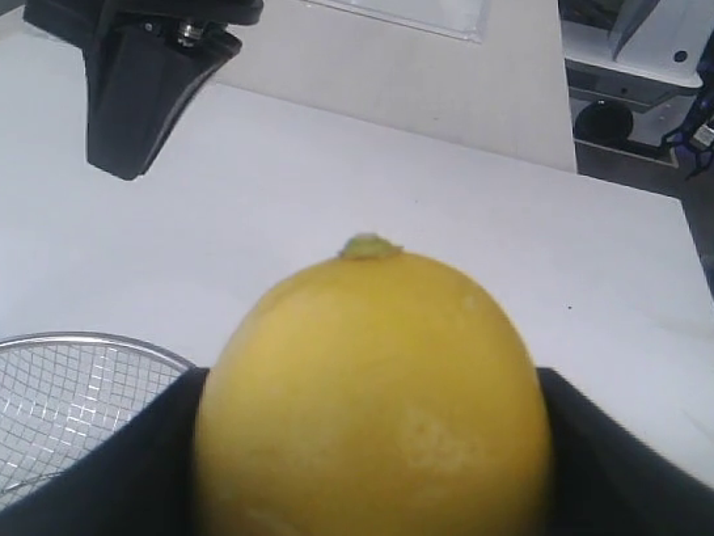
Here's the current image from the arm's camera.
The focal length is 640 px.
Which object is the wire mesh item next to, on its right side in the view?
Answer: The wire mesh item is next to the lemon.
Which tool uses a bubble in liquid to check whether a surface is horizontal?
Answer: A spirit level
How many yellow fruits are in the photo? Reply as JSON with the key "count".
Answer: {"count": 1}
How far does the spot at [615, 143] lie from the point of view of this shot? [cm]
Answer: 237 cm.
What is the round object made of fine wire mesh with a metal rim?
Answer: It looks like a mesh strainer or basket.
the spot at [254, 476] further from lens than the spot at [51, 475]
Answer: No.
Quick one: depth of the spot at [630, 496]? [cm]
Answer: 8 cm.
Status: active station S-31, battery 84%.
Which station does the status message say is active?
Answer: The active station is S-31.
